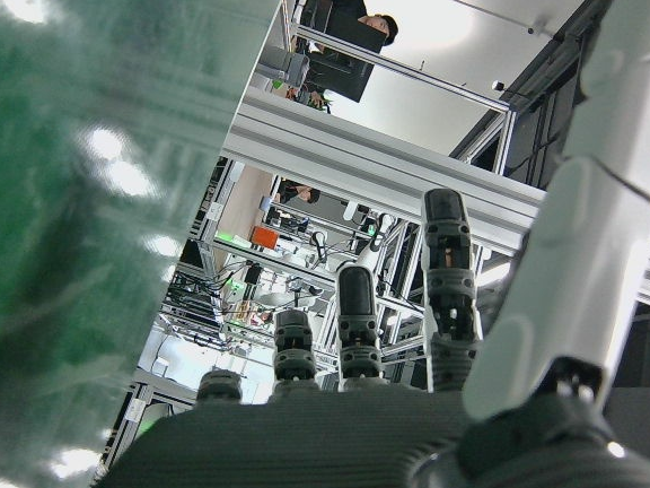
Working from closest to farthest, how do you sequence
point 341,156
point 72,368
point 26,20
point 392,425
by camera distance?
point 26,20, point 392,425, point 72,368, point 341,156

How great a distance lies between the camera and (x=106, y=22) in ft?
0.283

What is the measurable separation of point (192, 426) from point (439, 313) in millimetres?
116

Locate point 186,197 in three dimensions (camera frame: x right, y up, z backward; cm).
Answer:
(-5.1, 1.7, -19.3)

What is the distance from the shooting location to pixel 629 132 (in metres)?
0.072

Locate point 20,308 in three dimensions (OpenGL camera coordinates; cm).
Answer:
(-5.4, -1.1, -9.2)

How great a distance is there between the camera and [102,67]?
9.0 centimetres

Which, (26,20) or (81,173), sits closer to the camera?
(26,20)

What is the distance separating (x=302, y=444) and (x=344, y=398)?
0.019m

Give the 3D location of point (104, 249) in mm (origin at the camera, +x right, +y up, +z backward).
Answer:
(-52, -1, -124)

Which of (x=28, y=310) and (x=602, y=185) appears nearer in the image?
(x=602, y=185)

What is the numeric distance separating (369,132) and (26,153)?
405mm

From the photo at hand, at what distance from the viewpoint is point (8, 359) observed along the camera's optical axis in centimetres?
9.4

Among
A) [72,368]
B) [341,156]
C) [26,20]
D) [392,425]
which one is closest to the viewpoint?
[26,20]

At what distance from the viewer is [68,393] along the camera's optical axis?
13.4 centimetres

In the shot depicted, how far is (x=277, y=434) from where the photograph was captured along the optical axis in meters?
0.086

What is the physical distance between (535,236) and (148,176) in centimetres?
10.1

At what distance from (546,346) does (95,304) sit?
0.351 feet

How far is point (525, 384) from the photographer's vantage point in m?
0.068

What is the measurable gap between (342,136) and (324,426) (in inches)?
15.38

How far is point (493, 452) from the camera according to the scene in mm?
69

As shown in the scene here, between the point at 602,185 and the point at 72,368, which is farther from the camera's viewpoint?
the point at 72,368

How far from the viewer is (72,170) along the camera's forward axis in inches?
3.67
